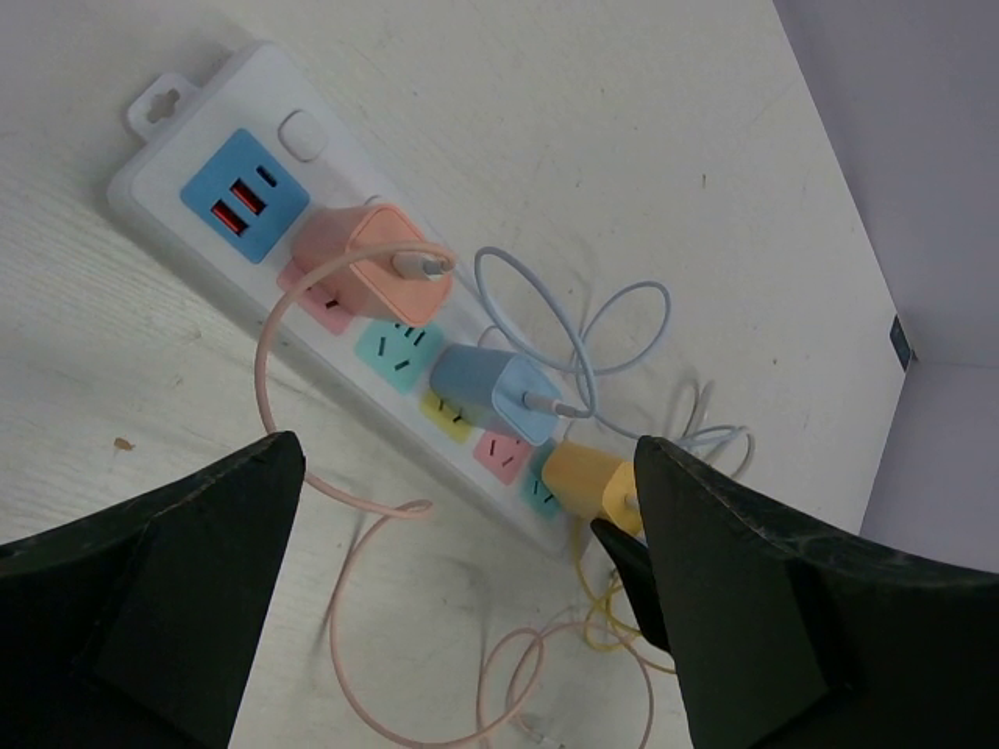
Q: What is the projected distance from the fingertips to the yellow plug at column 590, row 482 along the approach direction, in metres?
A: 0.069 metres forward.
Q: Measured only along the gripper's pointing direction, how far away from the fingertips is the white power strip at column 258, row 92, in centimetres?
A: That'd be 13.6 centimetres.
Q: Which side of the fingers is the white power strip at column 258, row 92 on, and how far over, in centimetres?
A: That's 7.8 centimetres to the left.
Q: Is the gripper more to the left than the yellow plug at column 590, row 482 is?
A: Yes
